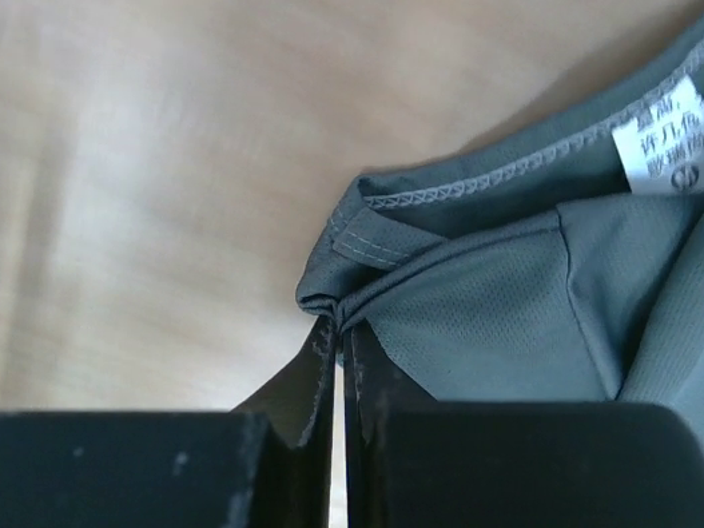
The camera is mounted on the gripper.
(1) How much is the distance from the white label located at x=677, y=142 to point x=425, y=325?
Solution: 7.7 cm
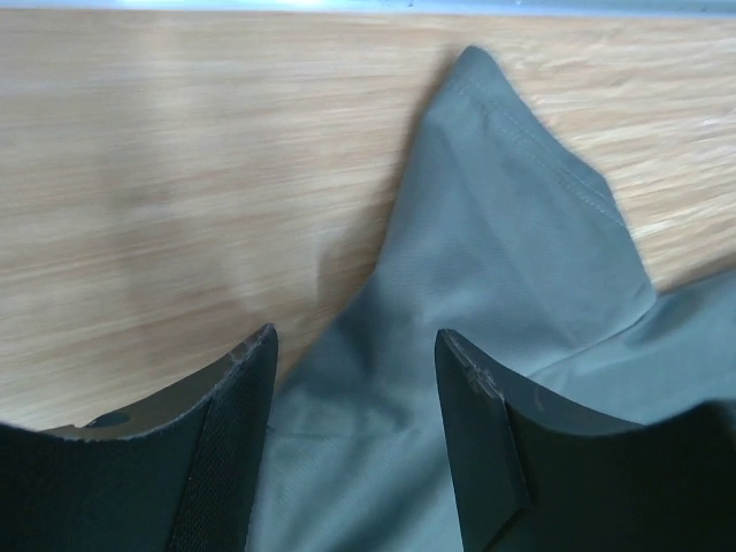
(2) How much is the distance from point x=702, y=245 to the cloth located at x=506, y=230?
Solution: 15.5 cm
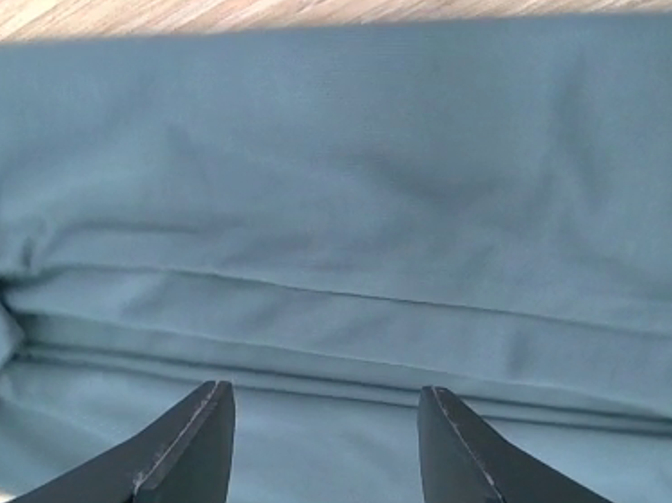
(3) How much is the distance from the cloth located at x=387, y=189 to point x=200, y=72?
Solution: 8.9 cm
